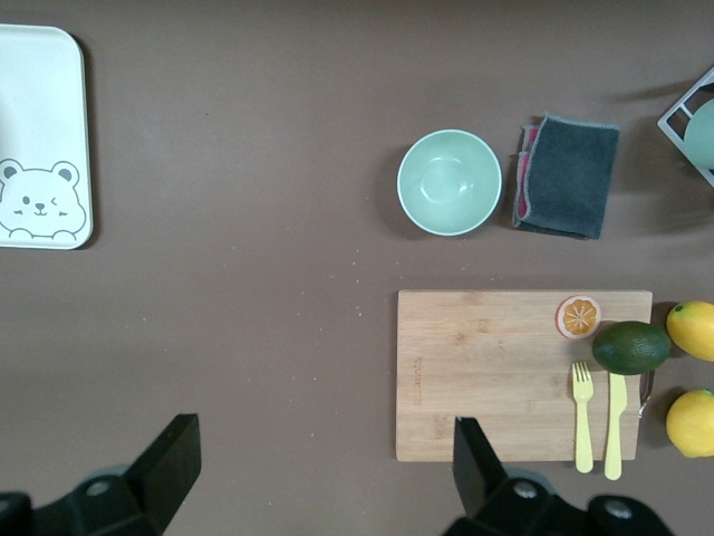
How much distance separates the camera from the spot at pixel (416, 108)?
53.6 cm.
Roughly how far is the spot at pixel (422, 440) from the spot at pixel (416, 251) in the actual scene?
25.8 cm.
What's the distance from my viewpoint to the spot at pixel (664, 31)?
51.9 cm.
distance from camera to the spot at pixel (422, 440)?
58.8 cm.
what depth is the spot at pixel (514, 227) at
54.5 cm.
